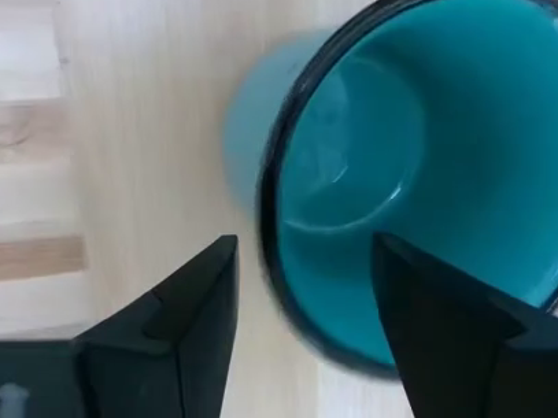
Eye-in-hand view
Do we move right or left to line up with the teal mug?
right

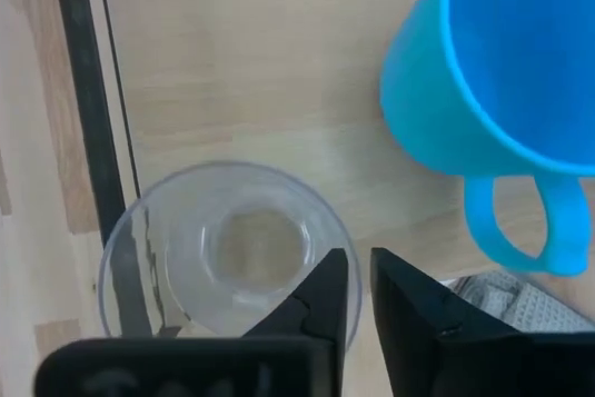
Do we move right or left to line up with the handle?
right

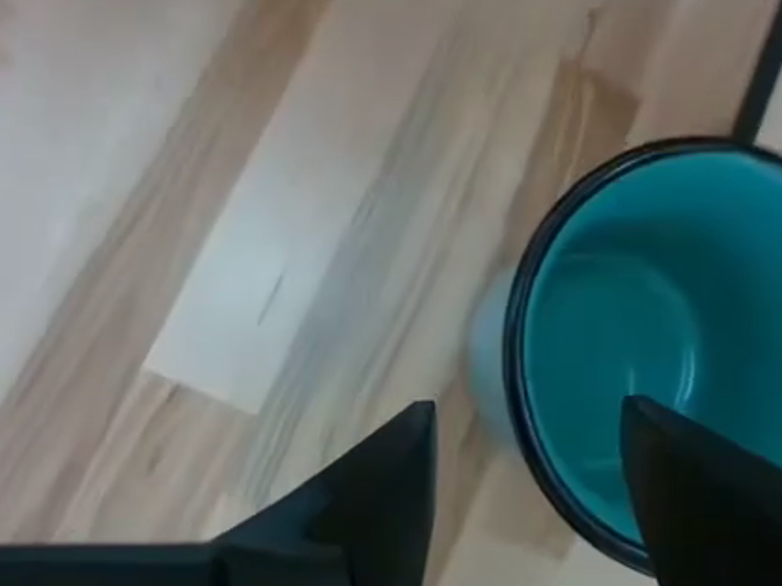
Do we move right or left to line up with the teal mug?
right

